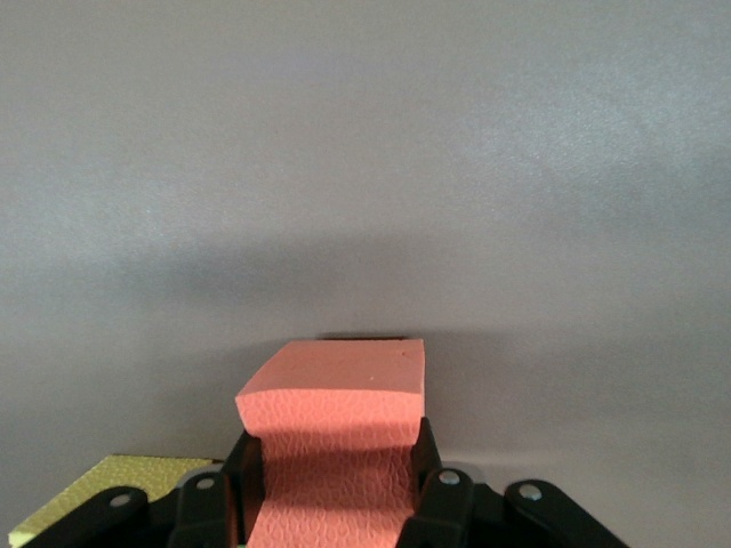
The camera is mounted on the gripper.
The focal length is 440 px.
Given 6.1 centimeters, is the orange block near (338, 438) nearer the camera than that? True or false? false
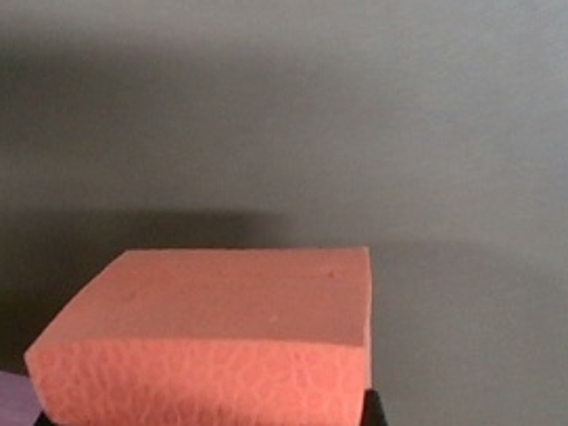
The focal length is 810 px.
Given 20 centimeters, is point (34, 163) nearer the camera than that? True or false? false
